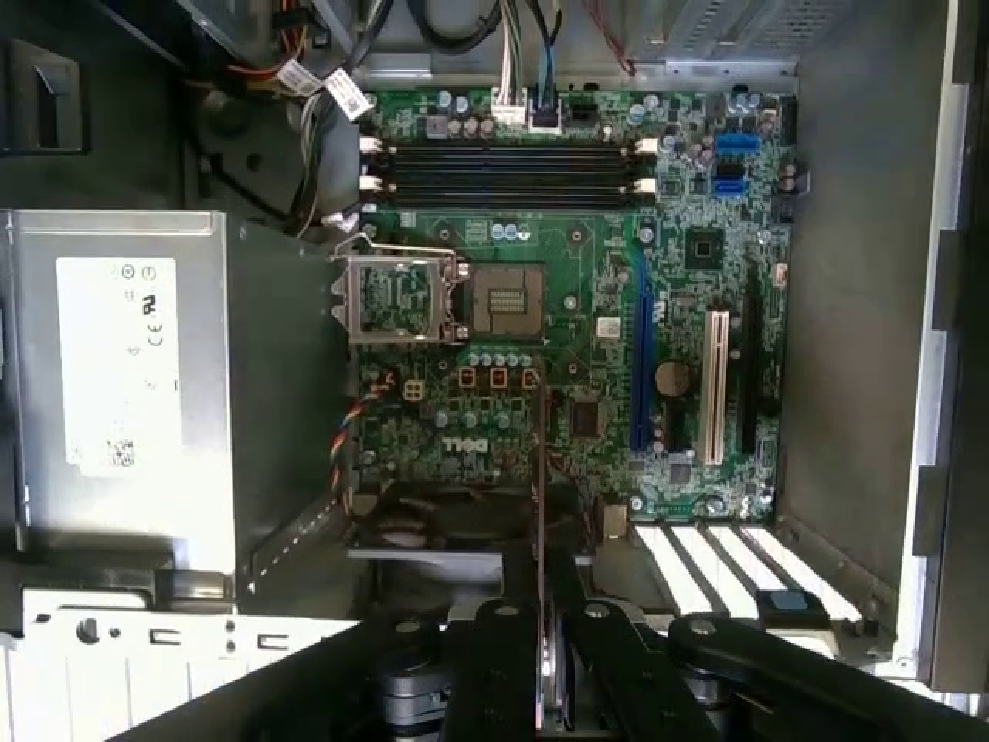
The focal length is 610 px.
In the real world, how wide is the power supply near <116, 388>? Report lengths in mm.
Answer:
139 millimeters
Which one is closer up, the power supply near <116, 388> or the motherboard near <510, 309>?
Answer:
The power supply
